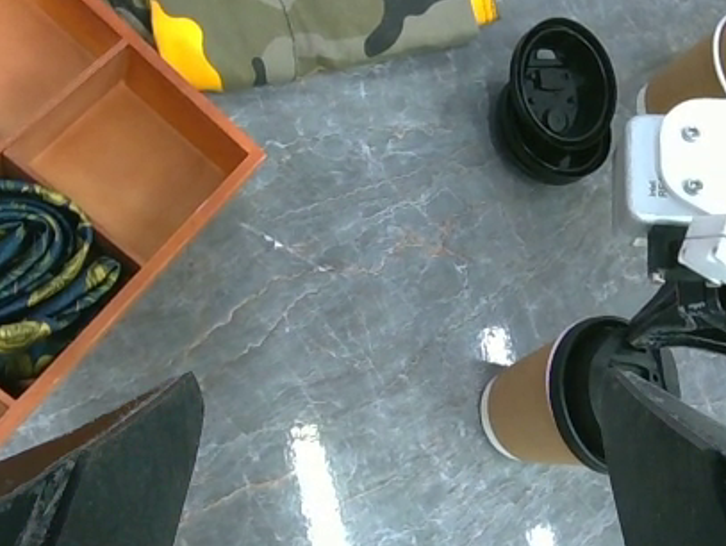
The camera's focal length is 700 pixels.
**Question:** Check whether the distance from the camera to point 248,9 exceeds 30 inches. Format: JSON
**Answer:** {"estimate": false}

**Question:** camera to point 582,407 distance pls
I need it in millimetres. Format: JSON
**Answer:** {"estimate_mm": 361}

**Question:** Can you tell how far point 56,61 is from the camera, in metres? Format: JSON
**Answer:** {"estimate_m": 0.394}

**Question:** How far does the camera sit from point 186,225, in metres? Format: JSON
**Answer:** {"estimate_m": 0.359}

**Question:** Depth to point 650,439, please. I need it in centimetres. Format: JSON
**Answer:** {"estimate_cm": 11.6}

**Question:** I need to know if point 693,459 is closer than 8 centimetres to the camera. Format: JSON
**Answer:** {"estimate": false}

